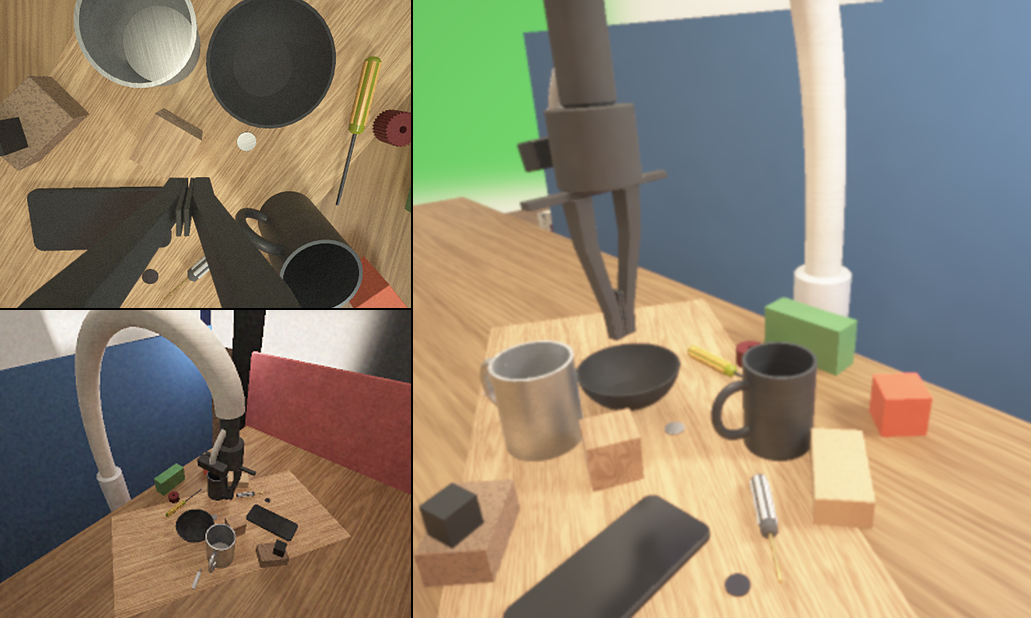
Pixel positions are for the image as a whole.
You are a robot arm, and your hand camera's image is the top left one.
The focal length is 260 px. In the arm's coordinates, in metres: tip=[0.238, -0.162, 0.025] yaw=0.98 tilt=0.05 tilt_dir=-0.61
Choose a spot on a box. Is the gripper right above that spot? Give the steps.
Box: at (39, 117)
Where the gripper would land: (196, 149)
Gap right in the picture: about -0.135 m
Gap up in the picture: about 0.025 m
Picture right, in the arm's axes = (cos(yaw), sin(yaw)) = (cos(0.98), sin(0.98)) = (0.557, 0.830)
Picture up, in the arm's axes = (-sin(yaw), cos(yaw)) = (-0.830, 0.557)
Move = gap right * picture right + gap up * picture up = -0.135 * (0.557, 0.830) + 0.025 * (-0.830, 0.557) = (-0.096, -0.098) m
Goal = tip + move = (0.238, -0.162) + (-0.096, -0.098) = (0.142, -0.260) m
Length of the move = sqrt((-0.096)^2 + (-0.098)^2) = 0.137 m
Lined up (within 0.02 m)? 0.137 >= 0.02, so no
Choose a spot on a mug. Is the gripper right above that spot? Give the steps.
Mug: at (136, 22)
Where the gripper would land: (196, 149)
Gap right in the picture: about -0.056 m
Gap up in the picture: about 0.111 m
Picture right, in the arm's axes = (cos(yaw), sin(yaw)) = (cos(0.98), sin(0.98)) = (0.557, 0.830)
Picture up, in the arm's axes = (-sin(yaw), cos(yaw)) = (-0.830, 0.557)
Move = gap right * picture right + gap up * picture up = -0.056 * (0.557, 0.830) + 0.111 * (-0.830, 0.557) = (-0.123, 0.015) m
Goal = tip + move = (0.238, -0.162) + (-0.123, 0.015) = (0.115, -0.147) m
Length of the move = sqrt((-0.123)^2 + 0.015^2) = 0.124 m
Lined up (within 0.02 m)? 0.124 >= 0.02, so no
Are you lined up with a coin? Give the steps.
Coin: at (246, 141)
Where the gripper would land: (196, 149)
Gap right in the picture: about 0.050 m
Gap up in the picture: about -0.003 m
Picture right, in the arm's axes = (cos(yaw), sin(yaw)) = (cos(0.98), sin(0.98)) = (0.557, 0.830)
Picture up, in the arm's axes = (-sin(yaw), cos(yaw)) = (-0.830, 0.557)
Move = gap right * picture right + gap up * picture up = 0.050 * (0.557, 0.830) + (-0.003) * (-0.830, 0.557) = (0.030, 0.040) m
Goal = tip + move = (0.238, -0.162) + (0.030, 0.040) = (0.268, -0.122) m
Length of the move = sqrt(0.030^2 + 0.040^2) = 0.050 m
Lined up (within 0.02 m)? 0.050 >= 0.02, so no
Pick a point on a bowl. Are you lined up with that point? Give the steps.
Bowl: at (270, 60)
Where the gripper would land: (196, 149)
Gap right in the picture: about 0.072 m
Gap up in the picture: about 0.077 m
Picture right, in the arm's axes = (cos(yaw), sin(yaw)) = (cos(0.98), sin(0.98)) = (0.557, 0.830)
Picture up, in the arm's axes = (-sin(yaw), cos(yaw)) = (-0.830, 0.557)
Move = gap right * picture right + gap up * picture up = 0.072 * (0.557, 0.830) + 0.077 * (-0.830, 0.557) = (-0.024, 0.103) m
Goal = tip + move = (0.238, -0.162) + (-0.024, 0.103) = (0.214, -0.059) m
Length of the move = sqrt((-0.024)^2 + 0.103^2) = 0.106 m
Lined up (within 0.02 m)? 0.106 >= 0.02, so no
